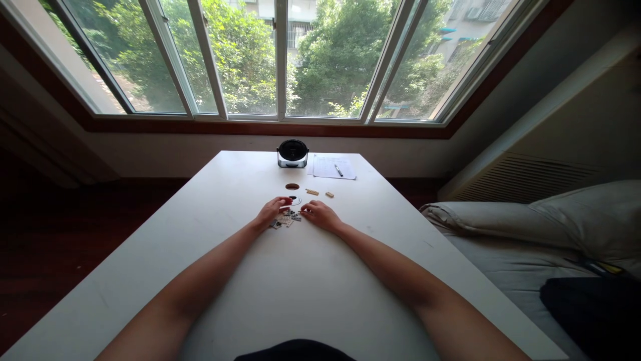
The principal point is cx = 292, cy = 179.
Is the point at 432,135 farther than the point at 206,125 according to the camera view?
Yes

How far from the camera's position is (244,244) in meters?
0.40

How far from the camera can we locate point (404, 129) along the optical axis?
1428 millimetres

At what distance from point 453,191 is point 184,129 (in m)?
2.92

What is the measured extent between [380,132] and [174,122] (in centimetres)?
184.2

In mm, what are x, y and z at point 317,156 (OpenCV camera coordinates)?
(155, -185, 962)

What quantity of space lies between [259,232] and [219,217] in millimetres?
167

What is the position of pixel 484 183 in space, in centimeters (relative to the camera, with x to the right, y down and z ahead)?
(177.9, 4.5, 144.2)

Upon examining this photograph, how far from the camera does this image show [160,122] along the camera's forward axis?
4.552 feet

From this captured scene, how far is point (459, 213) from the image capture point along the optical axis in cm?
95.0

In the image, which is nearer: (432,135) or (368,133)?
(368,133)

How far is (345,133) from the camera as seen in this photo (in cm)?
139.3

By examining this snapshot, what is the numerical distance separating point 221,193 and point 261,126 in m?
0.97

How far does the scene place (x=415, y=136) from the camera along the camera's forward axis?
1.56m

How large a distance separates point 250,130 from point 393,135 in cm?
134.8

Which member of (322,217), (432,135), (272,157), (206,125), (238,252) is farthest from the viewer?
(432,135)

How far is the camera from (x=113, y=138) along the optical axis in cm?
164.5

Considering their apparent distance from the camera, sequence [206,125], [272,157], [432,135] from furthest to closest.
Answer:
1. [432,135]
2. [206,125]
3. [272,157]

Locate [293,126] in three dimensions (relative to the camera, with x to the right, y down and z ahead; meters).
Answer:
(0.008, -0.604, 1.350)

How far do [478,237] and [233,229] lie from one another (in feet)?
4.35

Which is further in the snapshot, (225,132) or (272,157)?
(225,132)

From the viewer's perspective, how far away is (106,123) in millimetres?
1479

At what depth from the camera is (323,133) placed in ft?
4.67
